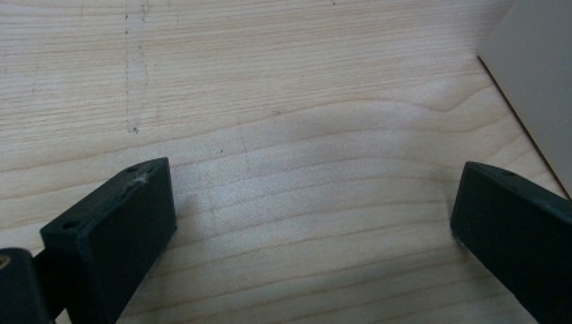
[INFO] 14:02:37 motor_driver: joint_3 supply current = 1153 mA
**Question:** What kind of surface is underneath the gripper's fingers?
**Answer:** A light wood-grain surface

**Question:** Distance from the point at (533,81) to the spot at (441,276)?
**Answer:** roughly 107 mm

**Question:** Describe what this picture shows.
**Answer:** Two dark gripper fingers reach in over a pale wood-grain surface, with part of a plain greyish flat-sided object at the upper right.

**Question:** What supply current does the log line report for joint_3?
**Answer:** 1153 mA

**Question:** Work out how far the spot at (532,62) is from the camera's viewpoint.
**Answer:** roughly 142 mm

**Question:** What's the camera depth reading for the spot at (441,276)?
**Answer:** roughly 121 mm

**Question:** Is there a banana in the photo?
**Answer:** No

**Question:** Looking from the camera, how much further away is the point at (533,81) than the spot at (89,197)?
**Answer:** roughly 74 mm

